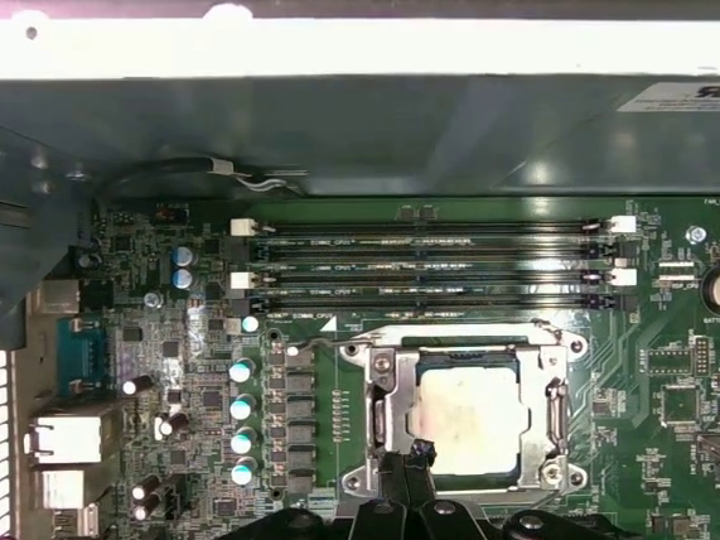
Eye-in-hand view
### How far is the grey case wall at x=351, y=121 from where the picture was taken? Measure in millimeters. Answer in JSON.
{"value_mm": 118}

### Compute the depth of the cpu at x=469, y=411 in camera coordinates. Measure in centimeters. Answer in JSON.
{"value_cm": 20.1}

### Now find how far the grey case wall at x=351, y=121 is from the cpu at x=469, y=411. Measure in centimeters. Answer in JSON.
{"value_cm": 13.3}

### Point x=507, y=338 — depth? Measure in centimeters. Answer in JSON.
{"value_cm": 20.7}

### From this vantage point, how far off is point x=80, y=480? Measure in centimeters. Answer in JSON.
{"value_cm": 18.2}

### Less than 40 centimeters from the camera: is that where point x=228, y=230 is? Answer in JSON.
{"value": true}

